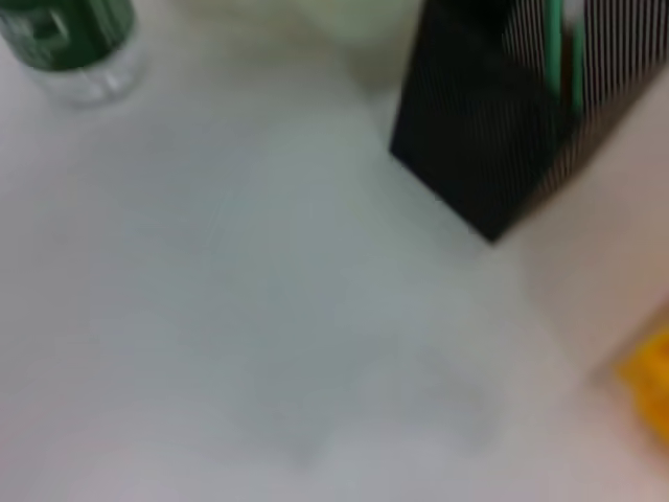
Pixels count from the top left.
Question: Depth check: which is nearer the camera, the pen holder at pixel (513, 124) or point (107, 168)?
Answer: pen holder at pixel (513, 124)

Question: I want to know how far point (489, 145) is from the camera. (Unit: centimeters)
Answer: 24.4

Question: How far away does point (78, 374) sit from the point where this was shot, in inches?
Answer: 10.5

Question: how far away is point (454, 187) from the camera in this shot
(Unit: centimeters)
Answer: 28.4

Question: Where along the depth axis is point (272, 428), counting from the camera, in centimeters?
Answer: 26.1

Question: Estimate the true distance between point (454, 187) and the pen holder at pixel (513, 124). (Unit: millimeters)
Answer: 60

